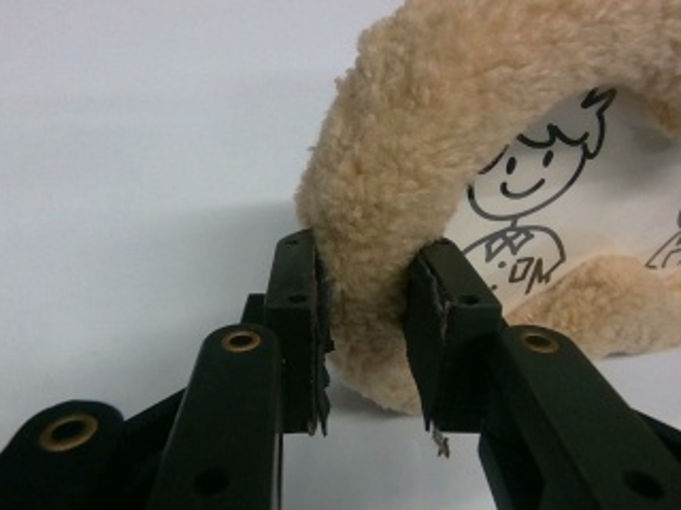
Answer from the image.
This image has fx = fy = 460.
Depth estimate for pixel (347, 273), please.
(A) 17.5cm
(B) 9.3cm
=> B
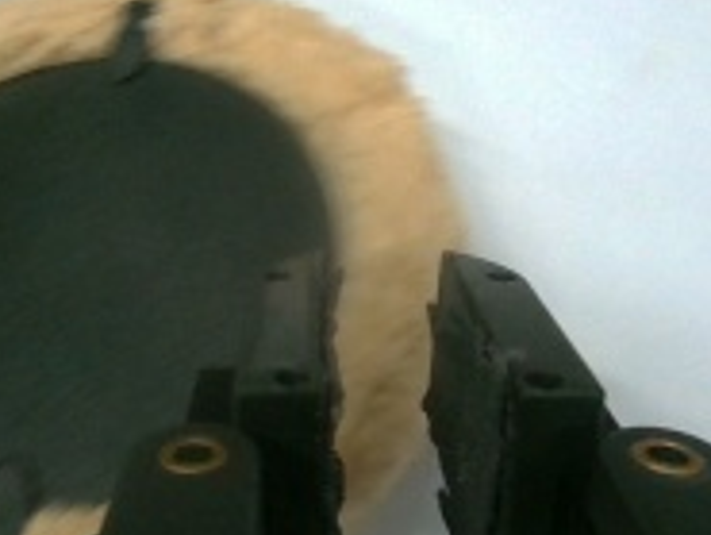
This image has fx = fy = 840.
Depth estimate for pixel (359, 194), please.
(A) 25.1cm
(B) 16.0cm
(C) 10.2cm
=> B
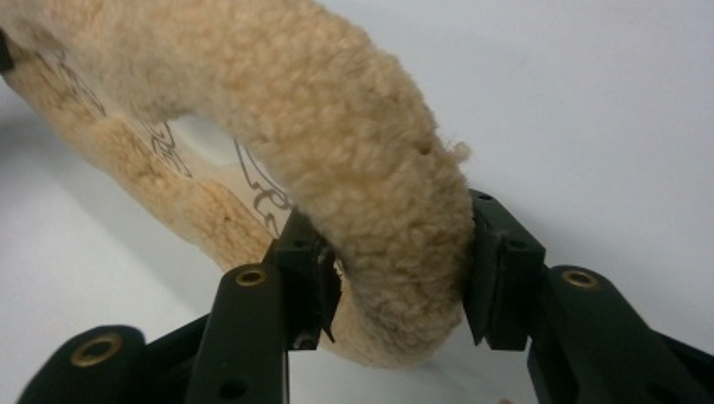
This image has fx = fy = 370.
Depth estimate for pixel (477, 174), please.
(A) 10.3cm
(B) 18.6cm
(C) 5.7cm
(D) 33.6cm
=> B
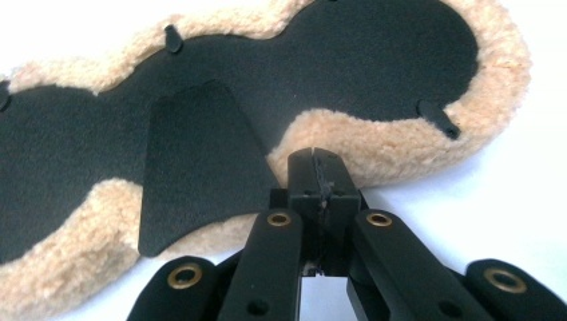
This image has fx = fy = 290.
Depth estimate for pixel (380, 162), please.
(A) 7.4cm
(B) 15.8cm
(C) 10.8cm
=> C
